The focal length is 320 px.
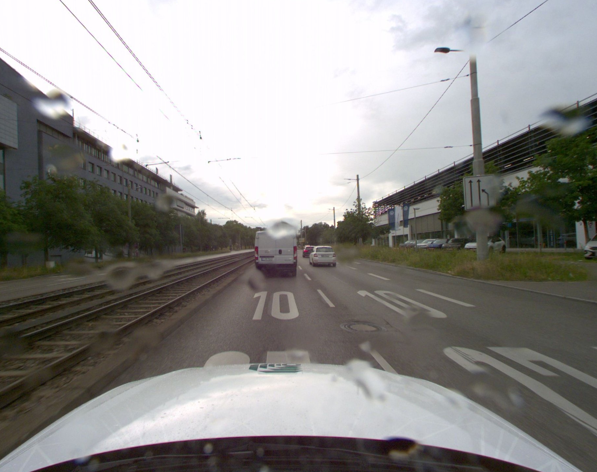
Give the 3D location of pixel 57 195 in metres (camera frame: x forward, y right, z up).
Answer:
(28.62, -23.35, 3.89)

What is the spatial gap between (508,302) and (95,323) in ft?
32.4

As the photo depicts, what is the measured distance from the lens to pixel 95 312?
6973 mm

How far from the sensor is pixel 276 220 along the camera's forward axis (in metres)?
14.4

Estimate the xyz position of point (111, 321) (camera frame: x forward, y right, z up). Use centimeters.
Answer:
(656, -411, -185)

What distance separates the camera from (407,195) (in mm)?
68482

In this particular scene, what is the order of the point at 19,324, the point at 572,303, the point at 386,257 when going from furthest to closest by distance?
the point at 386,257 > the point at 572,303 > the point at 19,324

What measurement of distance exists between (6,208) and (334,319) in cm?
2750

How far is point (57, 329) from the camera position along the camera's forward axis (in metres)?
5.59

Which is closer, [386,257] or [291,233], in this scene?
[291,233]

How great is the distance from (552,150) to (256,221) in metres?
20.6

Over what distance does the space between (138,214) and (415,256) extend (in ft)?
132

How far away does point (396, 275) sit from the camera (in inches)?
624

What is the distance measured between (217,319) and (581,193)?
911 inches

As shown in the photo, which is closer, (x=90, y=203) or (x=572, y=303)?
(x=572, y=303)

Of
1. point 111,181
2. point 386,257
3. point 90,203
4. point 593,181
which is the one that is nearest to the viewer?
point 593,181

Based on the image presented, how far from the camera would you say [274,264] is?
14318 mm

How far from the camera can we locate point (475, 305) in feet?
26.6

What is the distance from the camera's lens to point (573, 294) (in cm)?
964

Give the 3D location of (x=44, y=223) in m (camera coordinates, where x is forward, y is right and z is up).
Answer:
(26.87, -23.19, 1.10)

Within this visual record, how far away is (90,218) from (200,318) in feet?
122

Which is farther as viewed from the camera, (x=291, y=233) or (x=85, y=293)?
(x=291, y=233)

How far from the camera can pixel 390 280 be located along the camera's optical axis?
13.5 m
